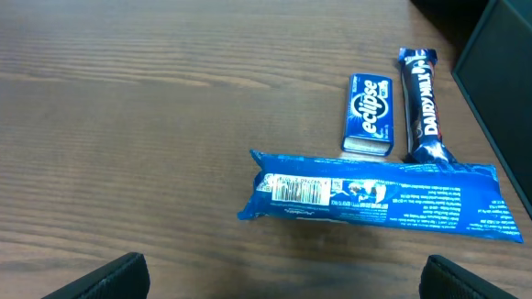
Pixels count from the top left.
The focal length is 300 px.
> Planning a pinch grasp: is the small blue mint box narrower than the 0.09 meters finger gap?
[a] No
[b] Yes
[b]
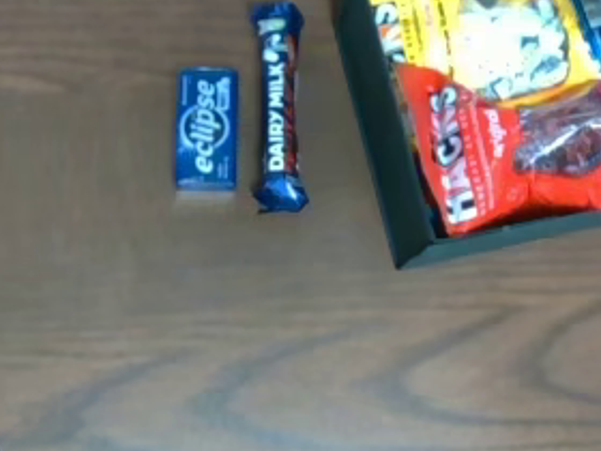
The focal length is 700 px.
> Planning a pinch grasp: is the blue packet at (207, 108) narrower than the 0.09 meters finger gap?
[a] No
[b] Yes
[b]
